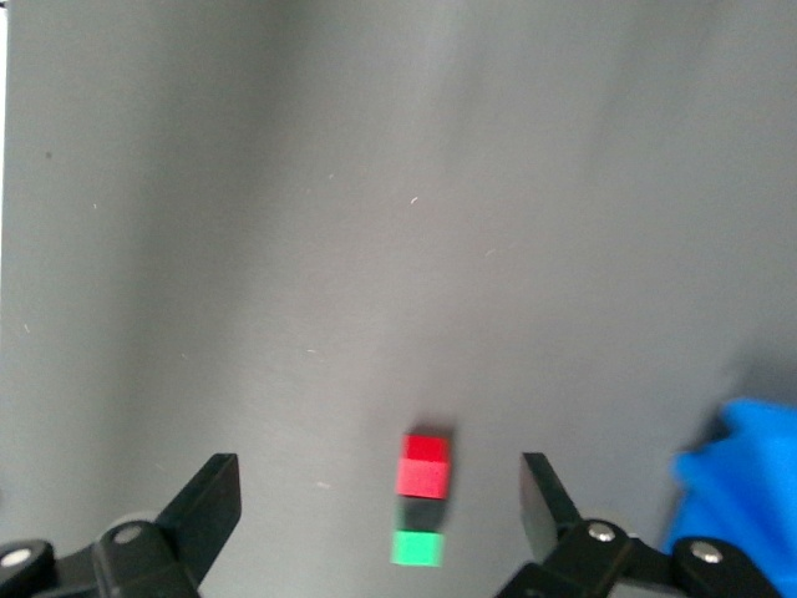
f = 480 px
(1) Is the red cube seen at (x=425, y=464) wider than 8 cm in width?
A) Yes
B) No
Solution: B
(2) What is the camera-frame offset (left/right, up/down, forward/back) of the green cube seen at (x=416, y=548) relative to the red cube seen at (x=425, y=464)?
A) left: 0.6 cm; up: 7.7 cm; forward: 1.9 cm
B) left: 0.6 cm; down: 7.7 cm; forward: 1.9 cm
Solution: B
